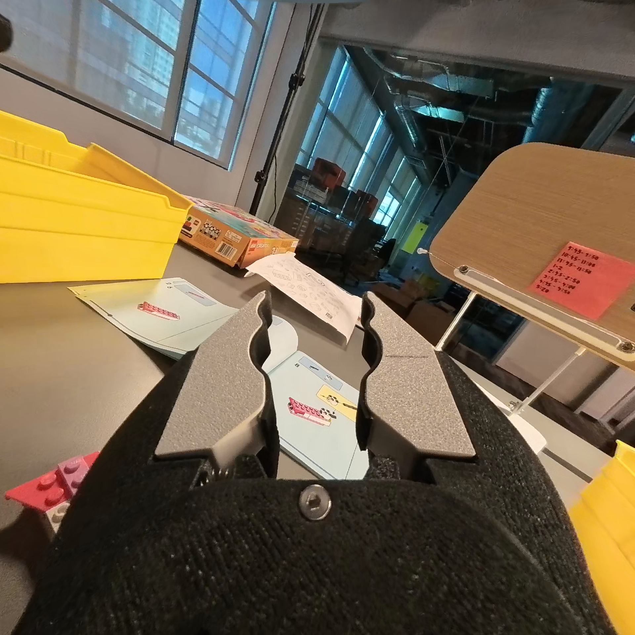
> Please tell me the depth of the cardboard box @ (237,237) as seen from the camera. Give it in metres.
0.45 metres
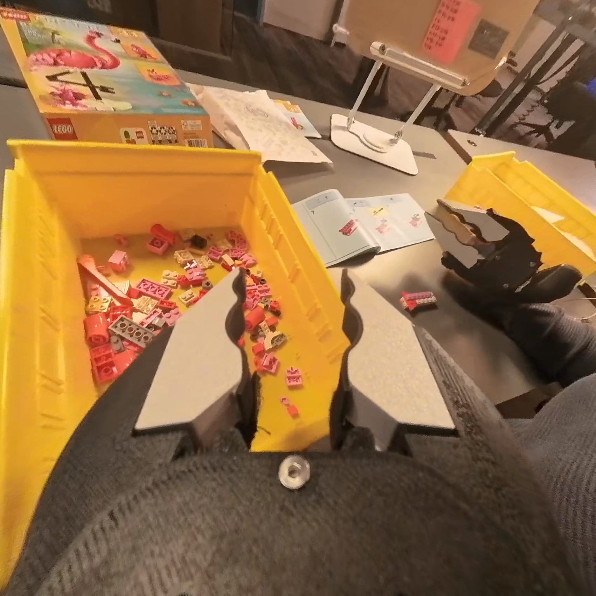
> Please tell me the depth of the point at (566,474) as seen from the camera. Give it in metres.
0.20 metres
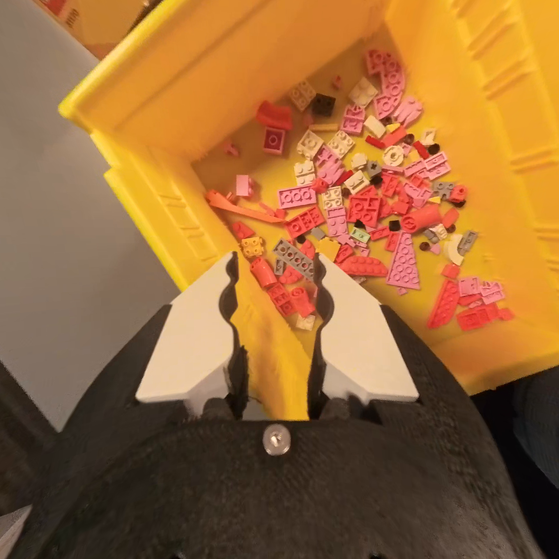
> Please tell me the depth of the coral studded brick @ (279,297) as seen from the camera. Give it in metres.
0.23 metres
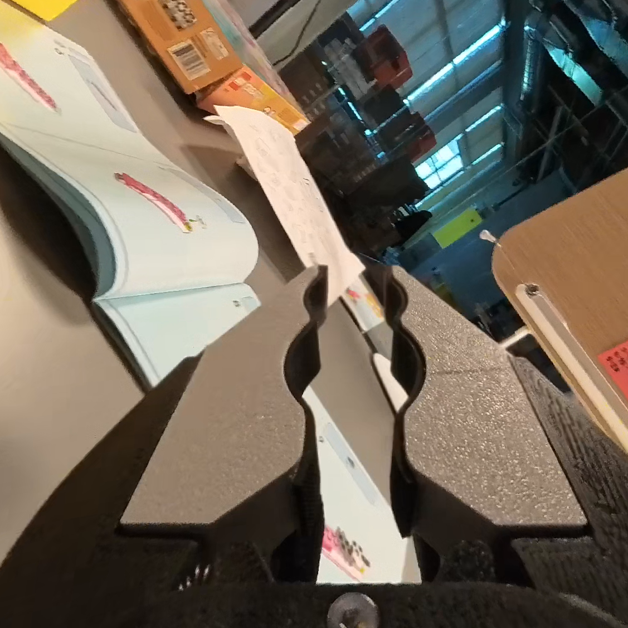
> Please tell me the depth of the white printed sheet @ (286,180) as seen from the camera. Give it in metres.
0.40 metres
